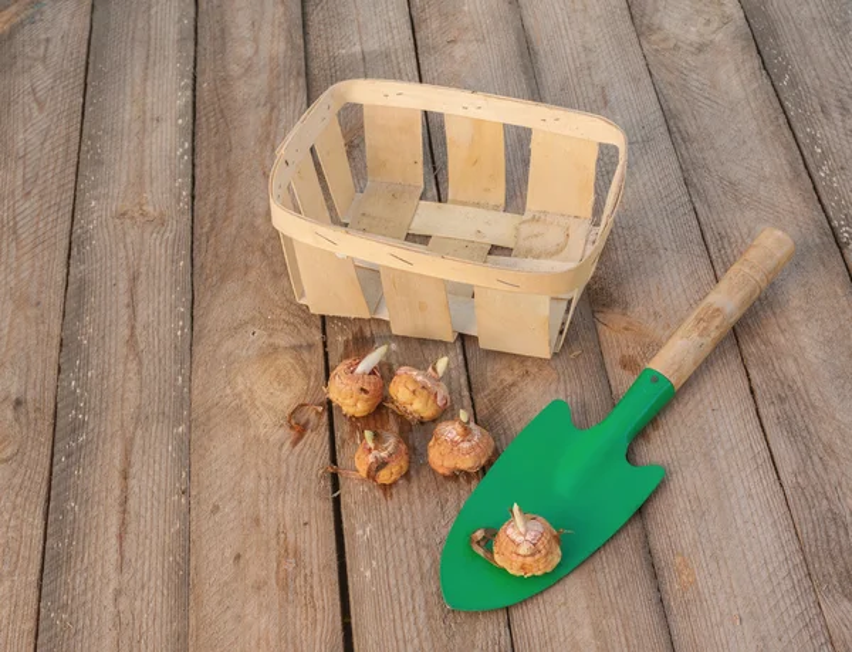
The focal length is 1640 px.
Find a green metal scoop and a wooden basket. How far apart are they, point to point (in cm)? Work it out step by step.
Green metal scoop: at (594, 453), depth ≈ 91.6 cm
Wooden basket: at (455, 233), depth ≈ 104.2 cm
Difference across the image ≈ 15.1 cm
Depth difference = 104.2 − 91.6 = 12.6 cm
Straight-line distance = √(difference across the image² + depth difference²) = √(15.1² + 12.6²) = 19.7 cm
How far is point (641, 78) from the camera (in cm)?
113.9
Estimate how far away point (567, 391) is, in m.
0.960
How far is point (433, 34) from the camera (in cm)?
119.5
